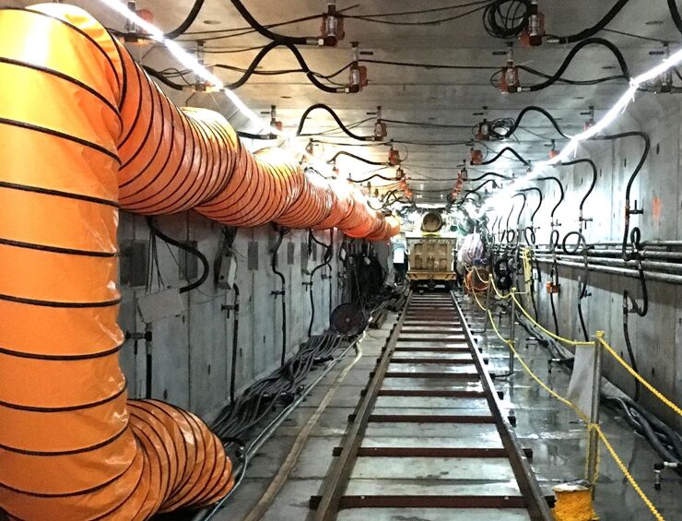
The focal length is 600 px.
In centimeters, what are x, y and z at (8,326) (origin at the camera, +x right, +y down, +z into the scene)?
(-122, 24, 222)

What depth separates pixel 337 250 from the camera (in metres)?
16.8

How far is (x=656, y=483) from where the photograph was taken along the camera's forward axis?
4941mm

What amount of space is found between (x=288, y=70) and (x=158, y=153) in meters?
3.52

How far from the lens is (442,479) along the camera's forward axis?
515 centimetres

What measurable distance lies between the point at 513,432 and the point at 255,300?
13.2 feet

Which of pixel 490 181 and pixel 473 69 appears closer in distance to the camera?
pixel 473 69

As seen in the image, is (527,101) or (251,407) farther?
(527,101)

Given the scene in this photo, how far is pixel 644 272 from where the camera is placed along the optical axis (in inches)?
285

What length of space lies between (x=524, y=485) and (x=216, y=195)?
11.0 ft

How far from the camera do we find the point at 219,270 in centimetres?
674

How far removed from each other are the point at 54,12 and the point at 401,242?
112 ft

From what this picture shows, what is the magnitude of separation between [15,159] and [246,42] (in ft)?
13.3

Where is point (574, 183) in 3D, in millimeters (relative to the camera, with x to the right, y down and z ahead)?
(4611, -1510, 11938)

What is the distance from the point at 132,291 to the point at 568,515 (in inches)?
143

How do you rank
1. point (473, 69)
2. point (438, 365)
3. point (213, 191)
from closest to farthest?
point (213, 191), point (473, 69), point (438, 365)

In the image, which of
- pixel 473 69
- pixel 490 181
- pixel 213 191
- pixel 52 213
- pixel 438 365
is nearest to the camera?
pixel 52 213

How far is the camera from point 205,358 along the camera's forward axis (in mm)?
6594

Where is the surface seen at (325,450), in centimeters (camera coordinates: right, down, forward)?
(-15, 183, 583)

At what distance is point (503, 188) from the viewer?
1867cm

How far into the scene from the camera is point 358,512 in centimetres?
460

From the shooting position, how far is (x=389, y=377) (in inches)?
367

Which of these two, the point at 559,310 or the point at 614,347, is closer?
the point at 614,347
